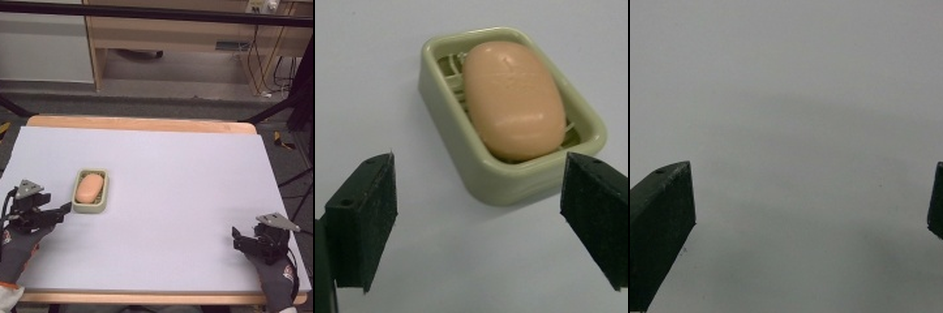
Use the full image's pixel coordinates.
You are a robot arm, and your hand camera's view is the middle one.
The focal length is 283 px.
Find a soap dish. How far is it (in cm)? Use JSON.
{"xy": [507, 179], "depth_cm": 14.5}
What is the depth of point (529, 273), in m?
0.145
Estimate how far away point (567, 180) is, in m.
0.093
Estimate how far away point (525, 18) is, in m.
0.282
